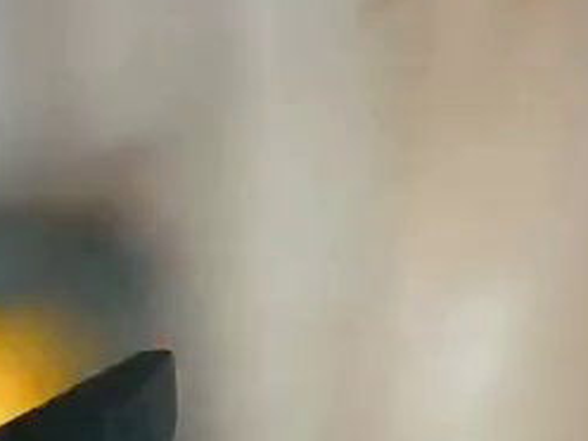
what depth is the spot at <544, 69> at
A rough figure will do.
218 mm.

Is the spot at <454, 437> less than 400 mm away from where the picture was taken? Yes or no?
Yes.

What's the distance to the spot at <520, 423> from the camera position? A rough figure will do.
256 mm.

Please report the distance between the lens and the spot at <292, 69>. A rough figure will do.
230 mm.

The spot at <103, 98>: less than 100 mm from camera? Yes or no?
No.

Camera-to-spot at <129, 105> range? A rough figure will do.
241 mm.

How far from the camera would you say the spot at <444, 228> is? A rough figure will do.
238 mm.

